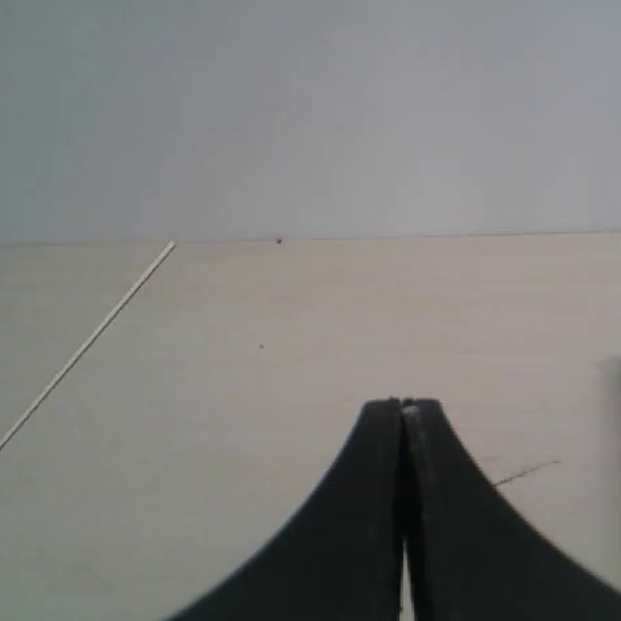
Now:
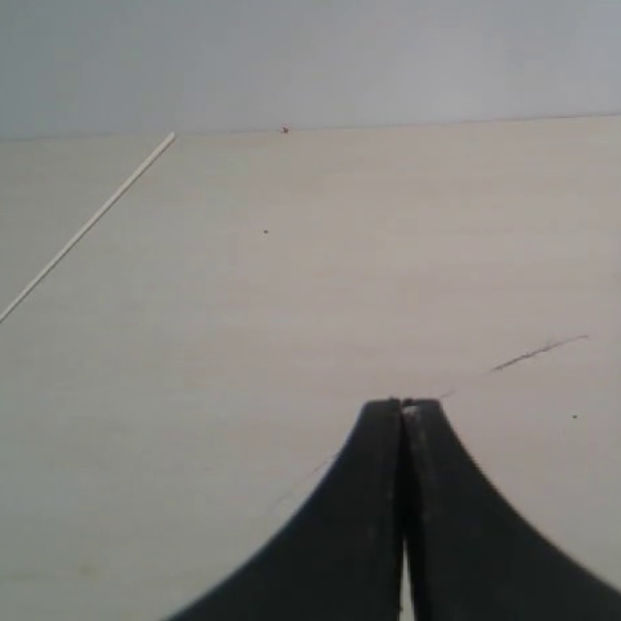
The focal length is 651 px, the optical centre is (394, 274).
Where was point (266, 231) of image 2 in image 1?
[260, 345]
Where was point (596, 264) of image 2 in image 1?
[567, 387]
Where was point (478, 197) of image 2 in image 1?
[458, 314]
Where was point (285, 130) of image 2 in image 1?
[279, 241]
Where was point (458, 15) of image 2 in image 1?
[440, 146]
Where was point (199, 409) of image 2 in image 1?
[197, 533]
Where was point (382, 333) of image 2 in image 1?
hidden
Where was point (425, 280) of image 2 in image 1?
hidden
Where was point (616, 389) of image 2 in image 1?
[586, 517]
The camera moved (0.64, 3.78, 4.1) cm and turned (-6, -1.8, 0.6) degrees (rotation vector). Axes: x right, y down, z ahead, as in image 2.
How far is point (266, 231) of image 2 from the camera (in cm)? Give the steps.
Same point in image 1: (260, 345)
Lens distortion: small
Corrected for the turn = (260, 345) rotated by (6, 1.8, -0.6) degrees = (282, 278)
Parallax in y = 278 - 231 = 47 px
Pixels from centre = 278 - 274 = 4 px
Depth = (focal length * move down - pixels from centre * move ahead) / parallax = (651 * 3.78 - 4 * 4.1) / 47 = (2460.78 - 16.4) / 47 = 2444.38 / 47 = 52.0 cm
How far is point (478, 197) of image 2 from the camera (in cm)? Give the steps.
Same point in image 1: (458, 314)
Lens distortion: small
Corrected for the turn = (458, 314) rotated by (6, 1.8, -0.6) degrees = (479, 245)
Parallax in y = 245 - 197 = 48 px
Pixels from centre = 245 - 274 = -29 px
Depth = (focal length * move down - pixels from centre * move ahead) / parallax = (651 * 3.78 - (-29) * 4.1) / 48 = (2460.78 - (-118.9)) / 48 = 2579.68 / 48 = 53.7 cm
